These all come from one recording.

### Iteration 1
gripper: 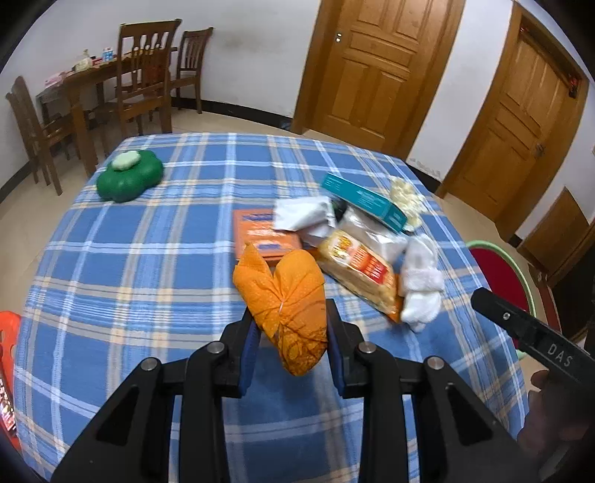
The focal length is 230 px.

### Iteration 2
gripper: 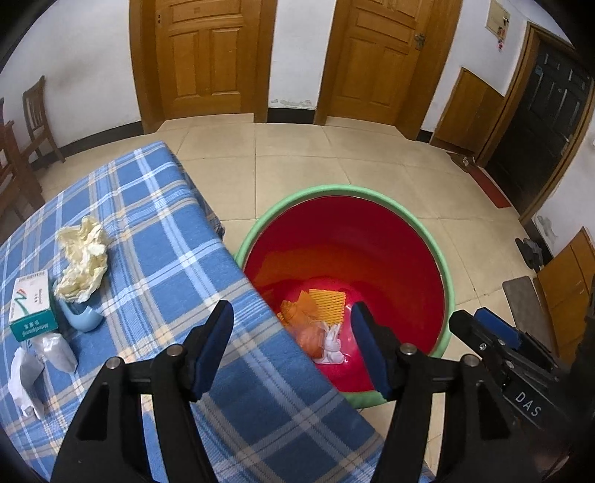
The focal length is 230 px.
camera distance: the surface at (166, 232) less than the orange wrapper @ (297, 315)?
Yep.

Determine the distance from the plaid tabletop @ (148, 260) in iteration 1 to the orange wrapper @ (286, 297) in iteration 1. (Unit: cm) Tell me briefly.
I'd say 14.7cm.

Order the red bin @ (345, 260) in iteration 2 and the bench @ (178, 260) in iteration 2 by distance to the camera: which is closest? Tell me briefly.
The bench is in front.

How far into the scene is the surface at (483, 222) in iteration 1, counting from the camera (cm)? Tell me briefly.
160.5cm or so.

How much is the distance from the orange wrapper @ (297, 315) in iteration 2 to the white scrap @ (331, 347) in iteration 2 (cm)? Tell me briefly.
approx 8.4cm

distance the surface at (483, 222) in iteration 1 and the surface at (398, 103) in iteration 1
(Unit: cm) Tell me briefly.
That's roughly 134.2cm.

